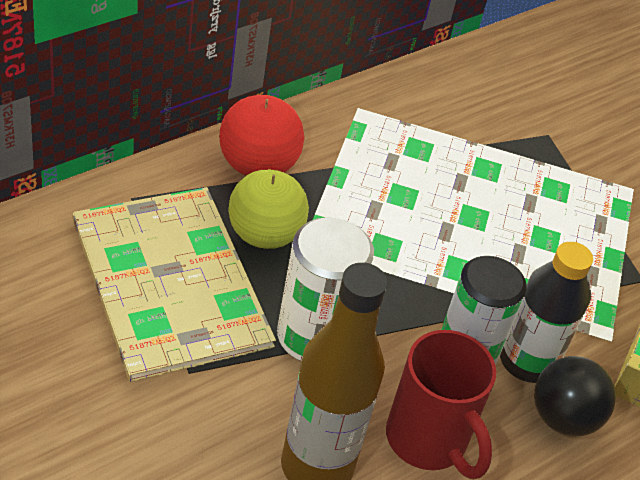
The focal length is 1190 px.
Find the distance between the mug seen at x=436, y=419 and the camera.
Roughly 918 millimeters
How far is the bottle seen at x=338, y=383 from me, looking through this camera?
Roughly 835 millimeters
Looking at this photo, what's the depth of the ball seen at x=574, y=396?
Roughly 967 millimeters
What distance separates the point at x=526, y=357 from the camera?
Roughly 1023 millimeters
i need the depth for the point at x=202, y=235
Roughly 1091 millimeters
